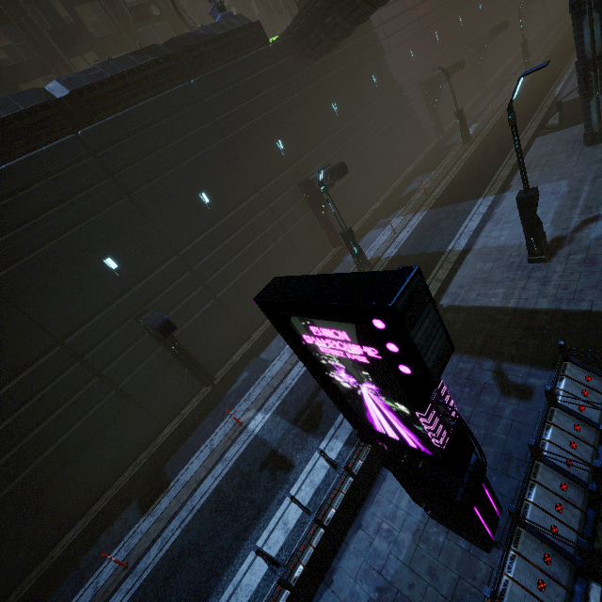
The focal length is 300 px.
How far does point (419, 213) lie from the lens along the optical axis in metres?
18.1

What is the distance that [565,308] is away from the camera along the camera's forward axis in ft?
27.4

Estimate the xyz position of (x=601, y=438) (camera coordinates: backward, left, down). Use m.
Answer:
(-5.72, -5.71, 2.62)

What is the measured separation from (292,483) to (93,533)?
8934 mm

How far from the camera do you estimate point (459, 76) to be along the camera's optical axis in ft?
103

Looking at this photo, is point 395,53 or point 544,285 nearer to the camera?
point 544,285

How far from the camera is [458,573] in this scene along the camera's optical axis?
18.0ft

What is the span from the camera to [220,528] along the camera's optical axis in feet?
28.8

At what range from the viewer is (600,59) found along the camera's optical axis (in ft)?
39.2

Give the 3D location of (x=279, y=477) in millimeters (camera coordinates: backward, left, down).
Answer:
(-9039, 636, 5296)

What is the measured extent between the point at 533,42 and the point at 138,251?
183 ft

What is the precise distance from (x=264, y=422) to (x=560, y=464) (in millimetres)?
8486

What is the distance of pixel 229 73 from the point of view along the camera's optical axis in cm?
1590

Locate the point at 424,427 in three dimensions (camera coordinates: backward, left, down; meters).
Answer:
(-3.58, -1.47, 1.51)

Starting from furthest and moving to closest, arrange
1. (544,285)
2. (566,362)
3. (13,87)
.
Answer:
1. (13,87)
2. (544,285)
3. (566,362)

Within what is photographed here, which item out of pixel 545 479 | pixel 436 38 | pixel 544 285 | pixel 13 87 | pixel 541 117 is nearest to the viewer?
pixel 545 479

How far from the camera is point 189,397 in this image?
15344mm

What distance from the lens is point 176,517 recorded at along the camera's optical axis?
9984 millimetres

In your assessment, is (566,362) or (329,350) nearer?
(329,350)

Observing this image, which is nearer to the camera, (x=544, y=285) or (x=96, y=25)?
(x=544, y=285)

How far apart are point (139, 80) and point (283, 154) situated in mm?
7907

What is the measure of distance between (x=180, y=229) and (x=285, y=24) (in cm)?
3030

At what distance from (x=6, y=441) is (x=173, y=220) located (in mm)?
10785
